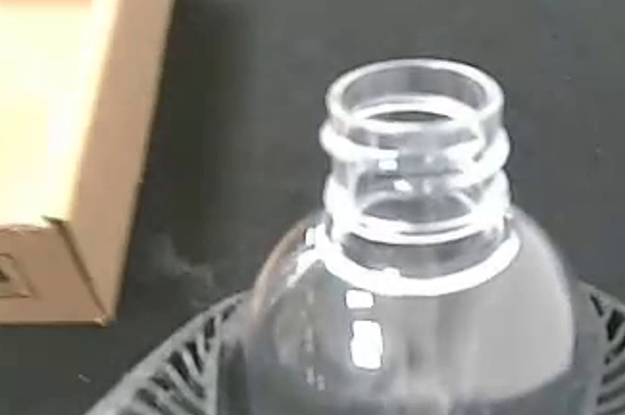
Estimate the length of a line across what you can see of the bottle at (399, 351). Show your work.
Real size ≈ 4.4 cm
Endpoints: (245, 351), (599, 351)
Apparent size = 599 − 245 = 354 px
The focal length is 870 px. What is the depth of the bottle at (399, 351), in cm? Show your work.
Distance from the camera = focal length × real size / apparent size = 870 × 4.4 / 354 = 10.8 cm
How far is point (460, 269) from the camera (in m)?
0.101
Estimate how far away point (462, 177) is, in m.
0.099
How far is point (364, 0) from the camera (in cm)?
31.7
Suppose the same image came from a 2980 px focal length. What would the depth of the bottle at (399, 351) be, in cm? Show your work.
Distance from the camera = focal length × real size / apparent size = 2980 × 4.4 / 354 = 37.0 cm
